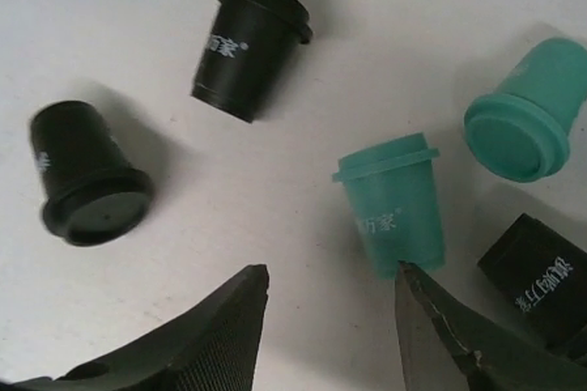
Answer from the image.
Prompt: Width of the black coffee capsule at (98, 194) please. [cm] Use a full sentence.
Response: The width of the black coffee capsule at (98, 194) is 2.8 cm.

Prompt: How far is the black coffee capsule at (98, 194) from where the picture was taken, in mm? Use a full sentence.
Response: In this image, the depth of the black coffee capsule at (98, 194) is roughly 159 mm.

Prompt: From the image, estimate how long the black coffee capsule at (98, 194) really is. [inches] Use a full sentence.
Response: The actual length of the black coffee capsule at (98, 194) is close to 1.9 in.

